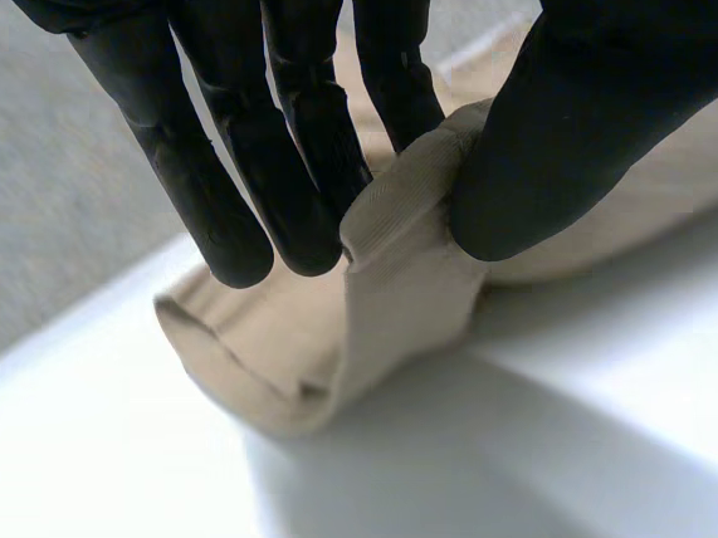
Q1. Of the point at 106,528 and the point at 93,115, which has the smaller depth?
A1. point at 106,528

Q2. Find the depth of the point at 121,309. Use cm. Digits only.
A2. 54.9

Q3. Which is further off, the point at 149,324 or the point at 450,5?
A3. point at 450,5

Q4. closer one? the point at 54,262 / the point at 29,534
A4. point at 29,534

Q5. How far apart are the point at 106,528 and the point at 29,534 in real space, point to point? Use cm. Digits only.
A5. 6.5

